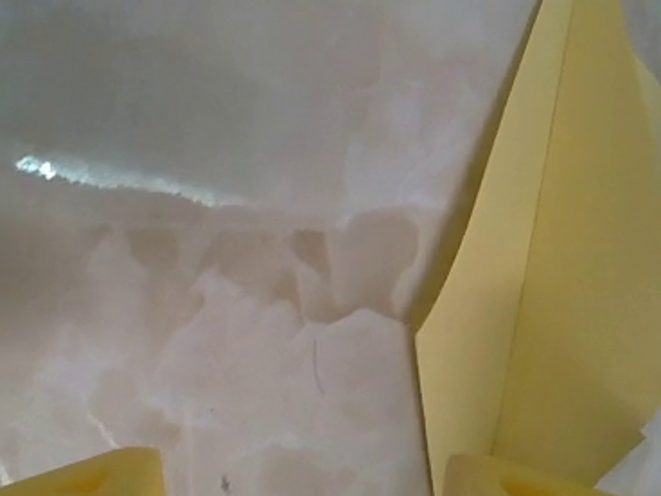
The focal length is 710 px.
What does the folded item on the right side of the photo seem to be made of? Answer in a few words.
Paper or thin card
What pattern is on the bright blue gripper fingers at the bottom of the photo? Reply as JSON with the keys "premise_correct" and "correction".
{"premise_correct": false, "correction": "The gripper fingers at the bottom are yellow, not blue, and show no clear pattern."}
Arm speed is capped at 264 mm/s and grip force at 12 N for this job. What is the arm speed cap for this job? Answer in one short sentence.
The arm speed is capped at 264 mm/s.
Tell me the distance from the viewpoint to the pale marbled counter at (96, 6). Use mm. No need to be exact. Just the number.
108
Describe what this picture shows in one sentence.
A folded yellow paper-like item stands or lies on a shiny, pale marbled surface, with the yellow tips of a gripper at the bottom edge.
